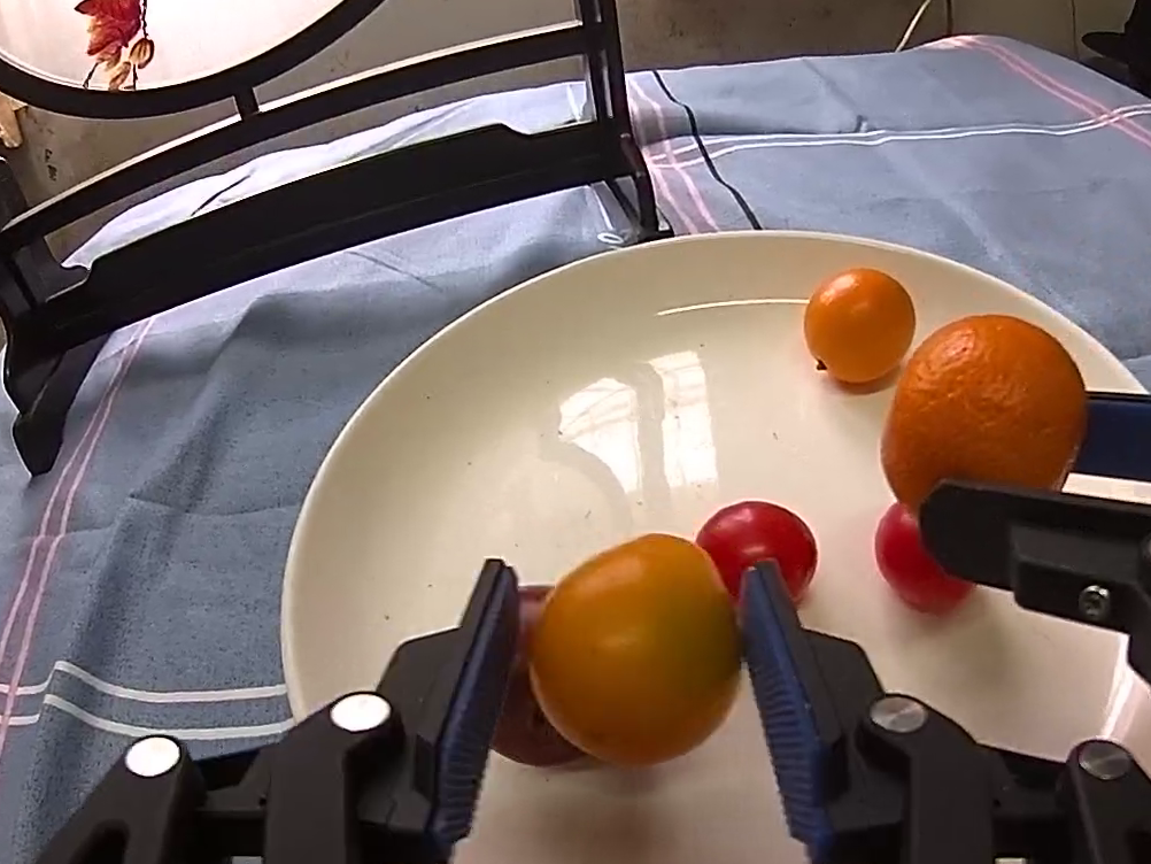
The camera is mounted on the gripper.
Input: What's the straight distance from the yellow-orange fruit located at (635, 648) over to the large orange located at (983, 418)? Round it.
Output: 7 cm
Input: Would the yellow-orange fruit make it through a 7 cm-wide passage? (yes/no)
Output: Yes
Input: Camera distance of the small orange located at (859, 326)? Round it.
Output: 22 cm
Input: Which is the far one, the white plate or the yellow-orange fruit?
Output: The white plate
